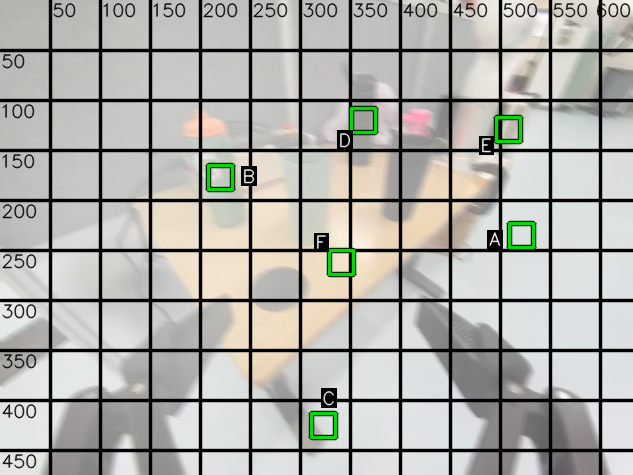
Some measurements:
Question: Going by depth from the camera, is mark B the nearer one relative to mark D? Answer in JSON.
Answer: {"answer": true}

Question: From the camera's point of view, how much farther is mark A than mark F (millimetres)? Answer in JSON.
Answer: {"answer_mm": 1210}

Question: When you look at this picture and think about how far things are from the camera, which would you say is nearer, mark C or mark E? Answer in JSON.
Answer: {"answer": "mark C"}

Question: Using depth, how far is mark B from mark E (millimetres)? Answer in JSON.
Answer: {"answer_mm": 1430}

